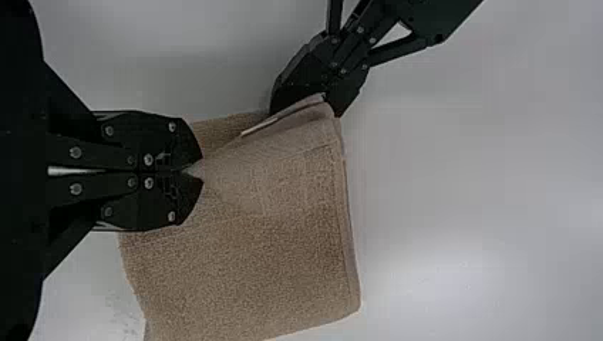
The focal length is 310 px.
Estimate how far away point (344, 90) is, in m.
0.230
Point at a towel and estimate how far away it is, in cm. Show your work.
Pixel: (243, 276)
Edge pixels: (123, 255), (347, 204)
Span in pixels = √((347 − 123)² + (255 − 204)²) = 230 px
Real span ≈ 16.4 cm
Depth = focal length × real span / span in pixels = 310 × 16.4 / 230 = 22.1 cm
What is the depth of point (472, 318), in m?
0.359
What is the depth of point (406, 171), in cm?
30.3
